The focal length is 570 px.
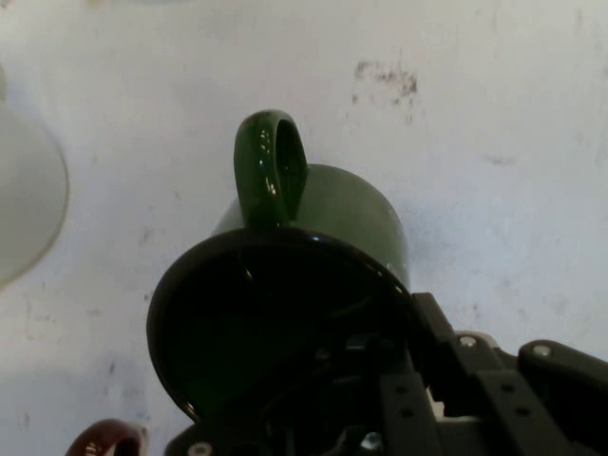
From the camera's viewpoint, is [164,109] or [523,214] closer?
[523,214]

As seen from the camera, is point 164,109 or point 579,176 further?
point 164,109

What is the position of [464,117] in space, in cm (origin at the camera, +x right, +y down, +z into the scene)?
(8.1, -5.6, 29.3)

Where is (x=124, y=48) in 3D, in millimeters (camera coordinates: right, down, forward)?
(-102, -101, 329)

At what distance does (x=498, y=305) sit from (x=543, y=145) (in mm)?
82

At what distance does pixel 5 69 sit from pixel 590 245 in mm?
331

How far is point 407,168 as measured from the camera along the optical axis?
0.960ft

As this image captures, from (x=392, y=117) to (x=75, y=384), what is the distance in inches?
8.42

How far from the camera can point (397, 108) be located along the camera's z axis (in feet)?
0.981

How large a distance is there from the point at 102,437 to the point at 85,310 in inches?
3.43

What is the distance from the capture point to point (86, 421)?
0.964 ft

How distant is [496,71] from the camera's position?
29.5 cm

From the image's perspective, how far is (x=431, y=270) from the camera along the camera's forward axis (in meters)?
0.282

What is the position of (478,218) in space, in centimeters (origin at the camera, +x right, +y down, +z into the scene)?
(8.5, -0.4, 28.3)

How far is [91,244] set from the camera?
1.016 ft

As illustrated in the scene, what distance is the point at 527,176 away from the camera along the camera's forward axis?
283 millimetres

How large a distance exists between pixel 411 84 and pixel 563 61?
75mm

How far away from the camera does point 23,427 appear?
0.298 m

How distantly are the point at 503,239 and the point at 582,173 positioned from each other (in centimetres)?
4.9

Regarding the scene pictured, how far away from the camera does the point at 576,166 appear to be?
0.921 ft

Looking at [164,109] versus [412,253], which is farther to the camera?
[164,109]
